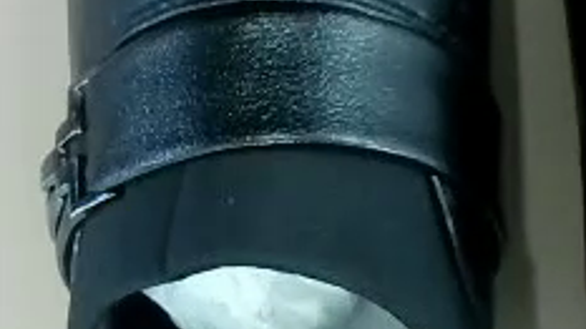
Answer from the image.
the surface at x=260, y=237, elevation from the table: 0.098m
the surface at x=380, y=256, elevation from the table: 0.096m
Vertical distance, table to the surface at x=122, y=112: 0.078m
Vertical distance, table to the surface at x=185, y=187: 0.091m
